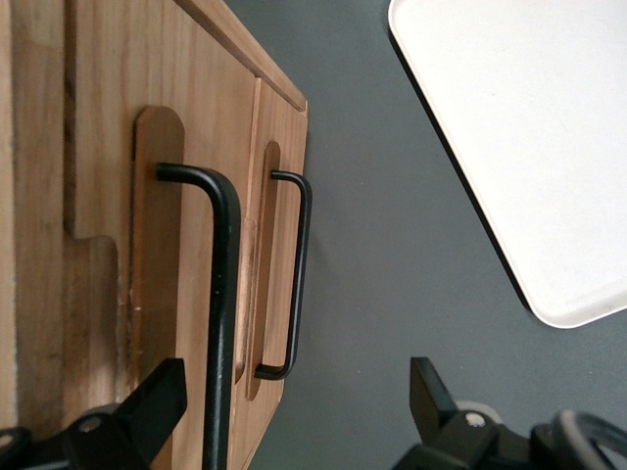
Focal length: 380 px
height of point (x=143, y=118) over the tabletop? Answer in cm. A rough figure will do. Approximately 29 cm
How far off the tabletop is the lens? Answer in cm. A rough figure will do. Approximately 41 cm
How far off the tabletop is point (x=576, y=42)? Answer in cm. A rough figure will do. Approximately 0 cm
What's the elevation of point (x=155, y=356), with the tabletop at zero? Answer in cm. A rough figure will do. Approximately 28 cm
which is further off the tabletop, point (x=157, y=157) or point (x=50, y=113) Point (x=50, y=113)
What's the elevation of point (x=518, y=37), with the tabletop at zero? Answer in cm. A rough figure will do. Approximately 0 cm
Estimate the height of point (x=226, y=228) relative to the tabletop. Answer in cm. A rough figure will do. Approximately 28 cm
